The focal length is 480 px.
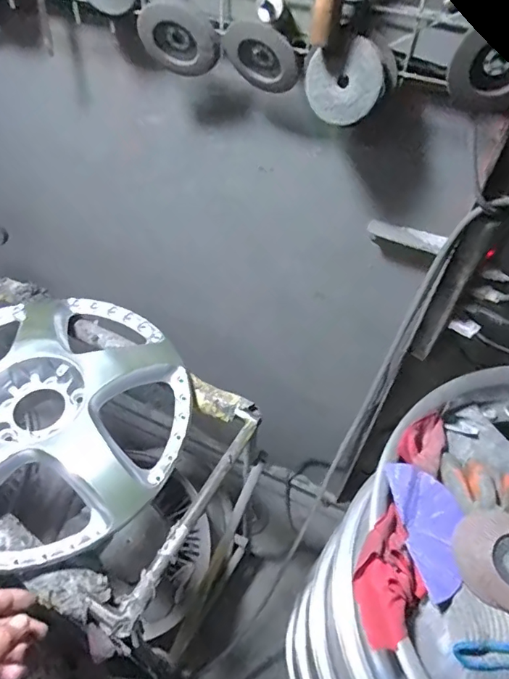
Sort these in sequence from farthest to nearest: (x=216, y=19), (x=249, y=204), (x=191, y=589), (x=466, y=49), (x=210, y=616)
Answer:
(x=210, y=616)
(x=191, y=589)
(x=249, y=204)
(x=216, y=19)
(x=466, y=49)

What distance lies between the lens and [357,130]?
0.605m

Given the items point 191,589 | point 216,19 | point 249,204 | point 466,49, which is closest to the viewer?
point 466,49

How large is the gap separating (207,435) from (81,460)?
1.816 ft

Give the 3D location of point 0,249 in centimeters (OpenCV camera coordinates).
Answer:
(-46.9, -16.5, 89.1)

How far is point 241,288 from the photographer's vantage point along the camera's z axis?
0.969m

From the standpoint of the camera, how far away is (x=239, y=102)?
2.100 feet

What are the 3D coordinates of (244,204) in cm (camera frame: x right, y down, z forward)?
(-1.6, -22.4, 80.2)

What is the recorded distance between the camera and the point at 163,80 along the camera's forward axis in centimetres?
64.3

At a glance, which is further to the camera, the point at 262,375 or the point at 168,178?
the point at 262,375

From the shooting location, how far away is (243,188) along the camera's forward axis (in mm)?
778

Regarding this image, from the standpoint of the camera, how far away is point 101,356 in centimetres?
68.0

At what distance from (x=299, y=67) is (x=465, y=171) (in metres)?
0.233

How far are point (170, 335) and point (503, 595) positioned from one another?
78.7 centimetres

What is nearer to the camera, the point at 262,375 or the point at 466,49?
the point at 466,49

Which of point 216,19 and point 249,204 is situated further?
point 249,204

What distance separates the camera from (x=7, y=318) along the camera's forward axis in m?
0.761

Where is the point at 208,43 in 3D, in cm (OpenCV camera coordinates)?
(-5.4, -34.6, 56.3)

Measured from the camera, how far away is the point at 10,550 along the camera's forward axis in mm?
564

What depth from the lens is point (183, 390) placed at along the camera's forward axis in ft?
2.286

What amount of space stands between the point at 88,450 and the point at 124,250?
45.5 centimetres

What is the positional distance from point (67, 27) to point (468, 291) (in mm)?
675

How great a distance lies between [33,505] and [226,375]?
1.575 feet
